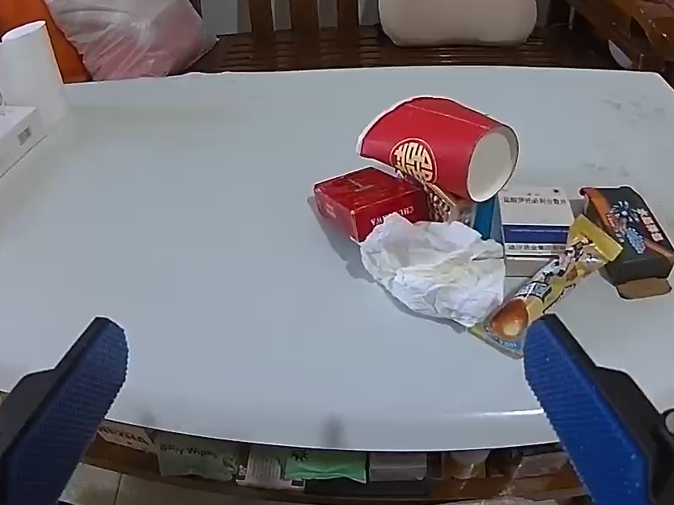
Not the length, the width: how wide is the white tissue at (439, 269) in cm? around 6.0 centimetres
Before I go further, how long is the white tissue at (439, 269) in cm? around 9.6 centimetres
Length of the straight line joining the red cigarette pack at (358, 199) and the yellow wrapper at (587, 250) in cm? around 16.2 centimetres
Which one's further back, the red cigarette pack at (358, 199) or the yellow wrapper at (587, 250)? the red cigarette pack
